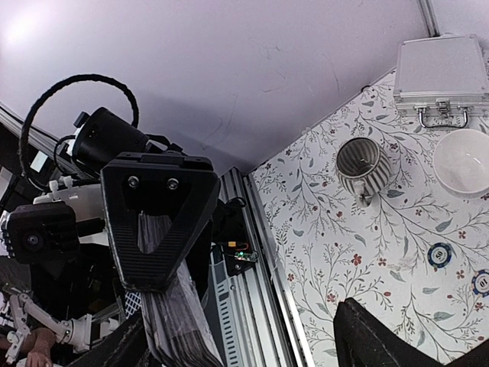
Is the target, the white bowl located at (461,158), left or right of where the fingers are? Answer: right
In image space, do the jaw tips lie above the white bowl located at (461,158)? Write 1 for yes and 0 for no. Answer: 0
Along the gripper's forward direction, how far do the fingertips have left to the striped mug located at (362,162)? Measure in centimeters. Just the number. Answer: 35.5
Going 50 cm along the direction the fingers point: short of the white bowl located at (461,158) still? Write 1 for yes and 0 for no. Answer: 0
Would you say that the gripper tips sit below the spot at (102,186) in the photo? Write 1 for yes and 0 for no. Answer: 1
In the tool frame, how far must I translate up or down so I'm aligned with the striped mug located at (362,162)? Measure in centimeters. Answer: 7.0 down
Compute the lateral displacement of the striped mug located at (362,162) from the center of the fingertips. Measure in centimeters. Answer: 21.5 to the right
